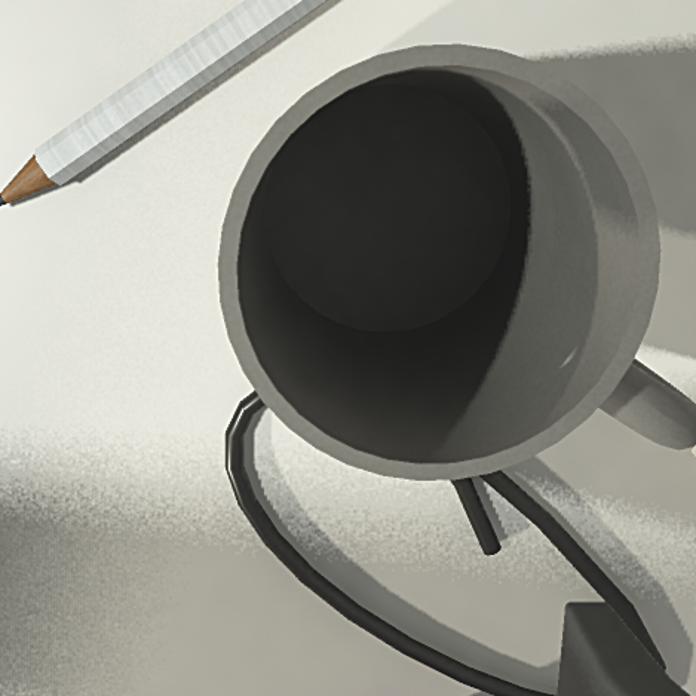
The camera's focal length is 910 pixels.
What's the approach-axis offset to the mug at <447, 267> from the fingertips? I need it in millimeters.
The mug at <447, 267> is 124 millimeters ahead.
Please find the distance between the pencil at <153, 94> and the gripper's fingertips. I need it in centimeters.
About 14.5 centimeters from the pencil at <153, 94>.
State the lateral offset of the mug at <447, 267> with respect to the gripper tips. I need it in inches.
2.0 inches to the right, approximately.
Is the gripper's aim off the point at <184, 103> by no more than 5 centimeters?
no
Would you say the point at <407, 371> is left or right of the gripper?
That's right.
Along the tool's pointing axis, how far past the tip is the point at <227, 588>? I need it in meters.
Approximately 0.127 meters.
